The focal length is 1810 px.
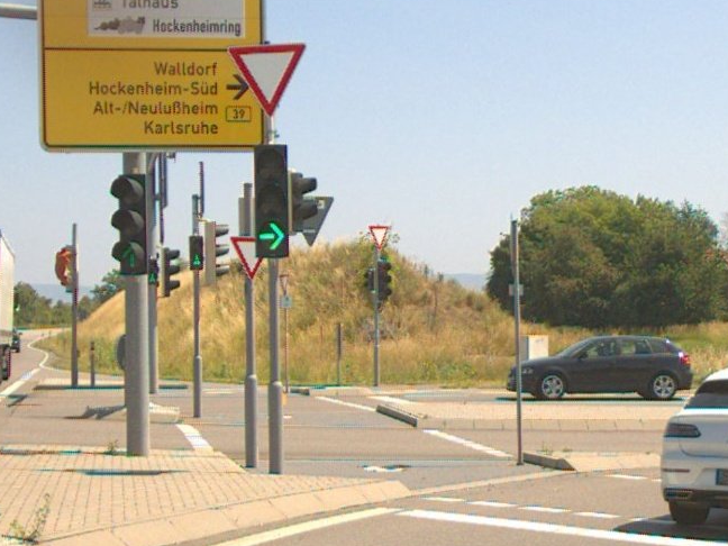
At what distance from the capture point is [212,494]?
635 inches

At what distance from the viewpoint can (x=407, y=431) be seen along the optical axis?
97.8ft

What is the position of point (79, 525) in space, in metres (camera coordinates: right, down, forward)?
(-2.06, 1.74, 13.16)

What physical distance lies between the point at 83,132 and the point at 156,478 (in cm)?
496

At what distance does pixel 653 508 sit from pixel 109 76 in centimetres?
826

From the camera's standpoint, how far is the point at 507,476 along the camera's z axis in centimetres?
2097

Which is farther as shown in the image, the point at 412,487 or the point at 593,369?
the point at 593,369

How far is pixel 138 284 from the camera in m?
47.7

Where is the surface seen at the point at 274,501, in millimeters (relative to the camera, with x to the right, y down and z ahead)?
(-781, 1914, 15883)

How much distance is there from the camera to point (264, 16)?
71.4 feet

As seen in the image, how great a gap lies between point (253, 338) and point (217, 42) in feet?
172

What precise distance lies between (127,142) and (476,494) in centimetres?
609

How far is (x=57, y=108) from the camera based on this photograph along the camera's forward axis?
70.0 ft

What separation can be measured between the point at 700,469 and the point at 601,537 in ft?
3.23

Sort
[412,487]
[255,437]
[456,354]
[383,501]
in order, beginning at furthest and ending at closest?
[456,354] → [255,437] → [412,487] → [383,501]

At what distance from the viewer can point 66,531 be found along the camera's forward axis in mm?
12826

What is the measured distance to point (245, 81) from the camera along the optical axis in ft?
63.3

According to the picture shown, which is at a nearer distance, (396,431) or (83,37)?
(83,37)

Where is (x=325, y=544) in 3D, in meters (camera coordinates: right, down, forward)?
(-0.29, 1.97, 13.79)

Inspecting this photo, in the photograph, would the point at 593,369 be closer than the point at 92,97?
No

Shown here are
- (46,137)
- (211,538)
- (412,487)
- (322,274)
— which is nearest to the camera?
(211,538)

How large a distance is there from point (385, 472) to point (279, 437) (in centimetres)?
653

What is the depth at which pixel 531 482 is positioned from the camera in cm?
2041
